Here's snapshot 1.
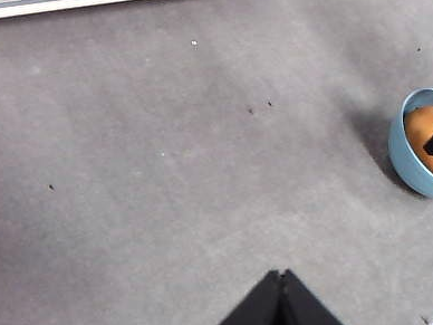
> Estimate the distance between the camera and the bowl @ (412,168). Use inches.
approx. 18.0 inches
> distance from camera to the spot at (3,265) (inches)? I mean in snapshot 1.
approx. 13.9 inches
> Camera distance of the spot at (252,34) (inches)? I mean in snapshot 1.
approx. 20.8 inches
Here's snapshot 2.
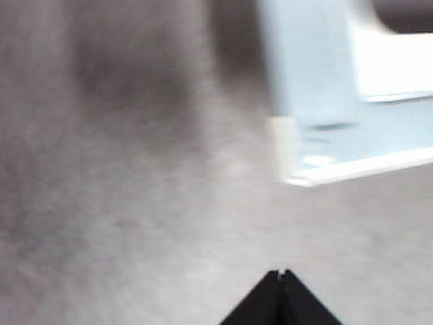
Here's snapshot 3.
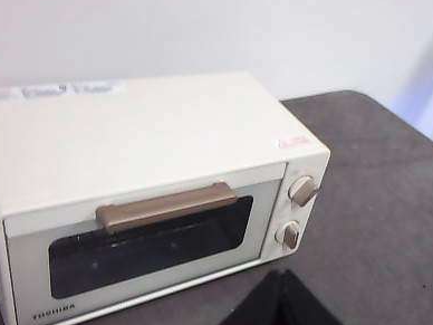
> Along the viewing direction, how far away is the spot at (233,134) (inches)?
approx. 22.6 inches
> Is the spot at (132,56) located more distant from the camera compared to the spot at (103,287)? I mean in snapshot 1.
yes
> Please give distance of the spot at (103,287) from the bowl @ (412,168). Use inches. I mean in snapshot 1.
approx. 11.4 inches
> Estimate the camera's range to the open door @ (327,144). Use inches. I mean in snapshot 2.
approx. 5.4 inches
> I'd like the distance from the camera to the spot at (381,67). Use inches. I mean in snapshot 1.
approx. 22.4 inches
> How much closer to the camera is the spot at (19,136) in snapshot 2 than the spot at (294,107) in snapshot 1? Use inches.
13.7 inches
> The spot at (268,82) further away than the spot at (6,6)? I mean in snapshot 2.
yes
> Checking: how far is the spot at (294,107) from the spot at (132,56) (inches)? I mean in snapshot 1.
approx. 6.2 inches
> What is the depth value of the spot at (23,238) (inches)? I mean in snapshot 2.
approx. 6.0 inches
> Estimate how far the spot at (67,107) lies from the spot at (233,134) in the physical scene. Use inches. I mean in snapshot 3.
approx. 6.9 inches
